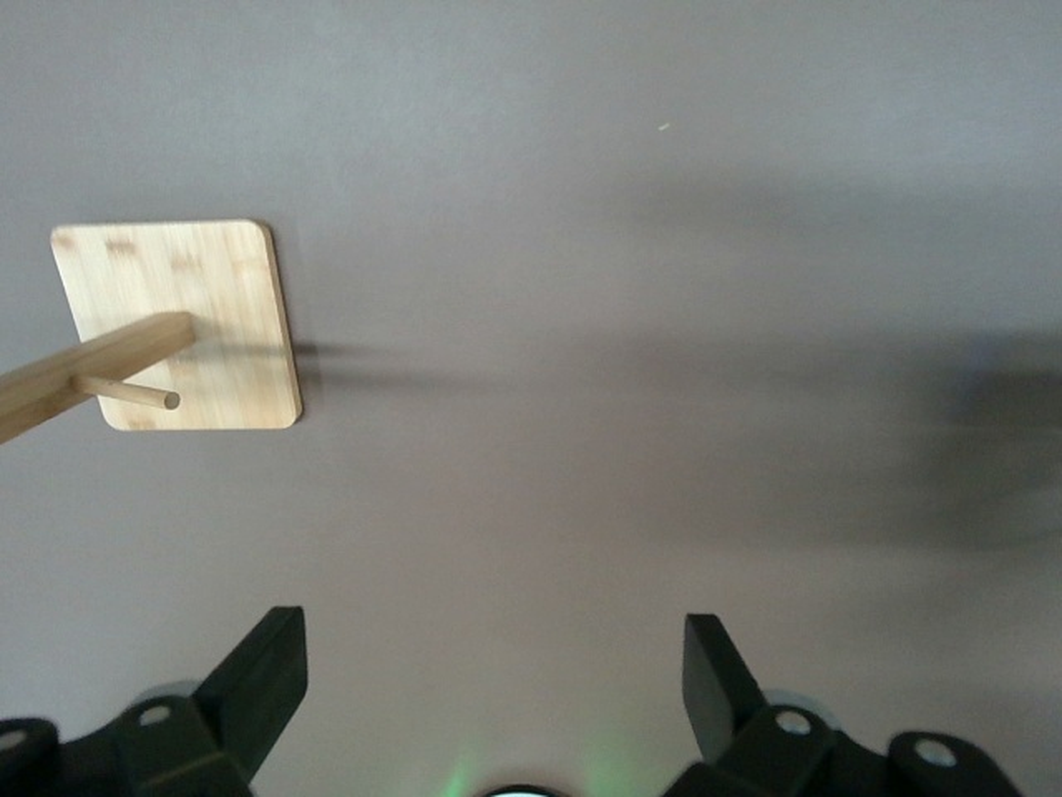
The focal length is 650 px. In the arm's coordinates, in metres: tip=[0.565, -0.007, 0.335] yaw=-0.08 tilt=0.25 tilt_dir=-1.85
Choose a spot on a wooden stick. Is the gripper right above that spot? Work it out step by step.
Wooden stick: at (38, 391)
Going straight down, the gripper lands at: (543, 341)
Offset right in the picture: about -0.261 m
Offset up in the picture: about 0.015 m (measured parallel to the ground, though from here the point appears below the landing spot)
Picture right, in the arm's axes = (cos(yaw), sin(yaw)) = (cos(-0.08), sin(-0.08)) = (0.997, -0.080)
Picture up, in the arm's axes = (-sin(yaw), cos(yaw)) = (0.080, 0.997)
Move = offset right * picture right + offset up * picture up = -0.261 * (0.997, -0.080) + 0.015 * (0.080, 0.997) = (-0.259, 0.036) m
Goal = tip + move = (0.565, -0.007) + (-0.259, 0.036) = (0.306, 0.029) m
Length of the move = sqrt((-0.259)^2 + 0.036^2) = 0.261 m
Lined up (within 0.02 m)? 0.261 >= 0.02, so no
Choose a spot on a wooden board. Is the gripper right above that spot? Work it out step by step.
Wooden board: at (211, 269)
Going straight down, the gripper lands at: (543, 341)
Offset right in the picture: about -0.239 m
Offset up in the picture: about 0.059 m
Picture right, in the arm's axes = (cos(yaw), sin(yaw)) = (cos(-0.08), sin(-0.08)) = (0.997, -0.080)
Picture up, in the arm's axes = (-sin(yaw), cos(yaw)) = (0.080, 0.997)
Move = offset right * picture right + offset up * picture up = -0.239 * (0.997, -0.080) + 0.059 * (0.080, 0.997) = (-0.234, 0.078) m
Goal = tip + move = (0.565, -0.007) + (-0.234, 0.078) = (0.331, 0.071) m
Length of the move = sqrt((-0.234)^2 + 0.078^2) = 0.247 m
Lined up (within 0.02 m)? 0.247 >= 0.02, so no
